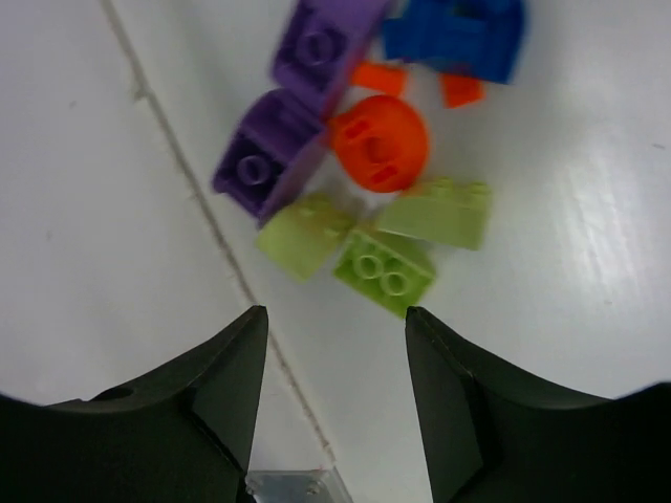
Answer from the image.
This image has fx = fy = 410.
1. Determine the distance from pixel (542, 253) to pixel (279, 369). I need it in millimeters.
182
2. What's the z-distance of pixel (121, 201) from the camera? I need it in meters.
0.275
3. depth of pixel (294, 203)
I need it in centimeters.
20.8
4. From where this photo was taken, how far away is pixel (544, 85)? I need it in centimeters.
17.0
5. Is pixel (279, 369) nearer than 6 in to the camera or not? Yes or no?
no
